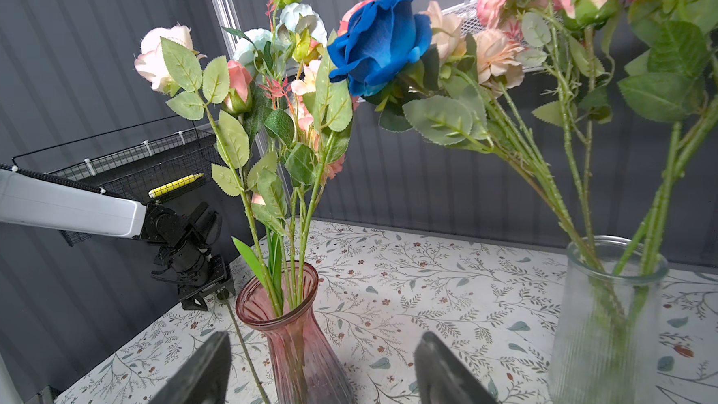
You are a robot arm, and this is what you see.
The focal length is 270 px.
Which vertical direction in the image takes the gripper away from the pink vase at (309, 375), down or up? up
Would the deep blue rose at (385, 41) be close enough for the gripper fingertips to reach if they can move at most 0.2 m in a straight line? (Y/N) Y
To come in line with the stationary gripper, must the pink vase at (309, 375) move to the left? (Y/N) N
